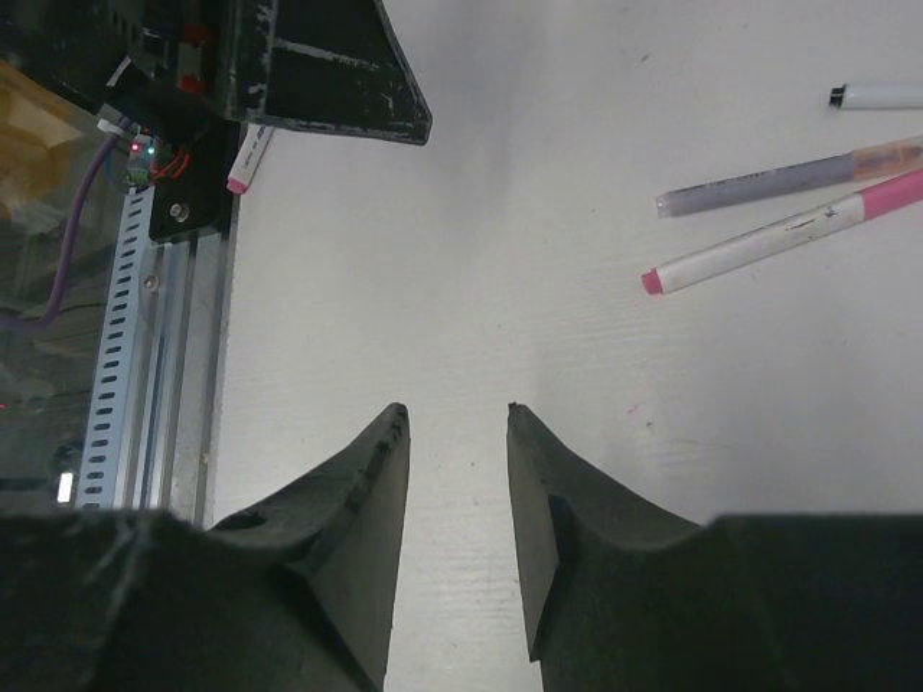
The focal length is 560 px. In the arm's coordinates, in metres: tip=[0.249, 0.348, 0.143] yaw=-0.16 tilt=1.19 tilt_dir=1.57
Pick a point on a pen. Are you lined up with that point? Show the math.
Pen: pixel (889, 195)
Going straight down, the gripper lands at: (563, 456)
Offset right in the picture ≈ 0.143 m
Offset up in the picture ≈ 0.100 m
Picture right, in the arm's axes = (cos(yaw), sin(yaw)) = (cos(-0.16), sin(-0.16)) = (0.987, -0.159)
Picture up, in the arm's axes = (-sin(yaw), cos(yaw)) = (0.159, 0.987)
Move = offset right × picture right + offset up × picture up = 0.143 × (0.987, -0.159) + 0.100 × (0.159, 0.987) = (0.157, 0.076) m
Target = tip + move = (0.249, 0.348) + (0.157, 0.076) = (0.406, 0.424) m
Length of the move = √(0.157² + 0.076²) = 0.174 m
Lined up (within 0.02 m)? 0.174 ≥ 0.02, so no
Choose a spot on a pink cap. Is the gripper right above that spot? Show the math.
Pink cap: pixel (652, 284)
Going straight down, the gripper lands at: (563, 456)
Offset right in the picture ≈ 0.048 m
Offset up in the picture ≈ 0.076 m
Picture right, in the arm's axes = (cos(yaw), sin(yaw)) = (cos(-0.16), sin(-0.16)) = (0.987, -0.159)
Picture up, in the arm's axes = (-sin(yaw), cos(yaw)) = (0.159, 0.987)
Move = offset right × picture right + offset up × picture up = 0.048 × (0.987, -0.159) + 0.076 × (0.159, 0.987) = (0.059, 0.067) m
Target = tip + move = (0.249, 0.348) + (0.059, 0.067) = (0.308, 0.415) m
Length of the move = √(0.059² + 0.067²) = 0.089 m
Lined up (within 0.02 m)? 0.089 ≥ 0.02, so no
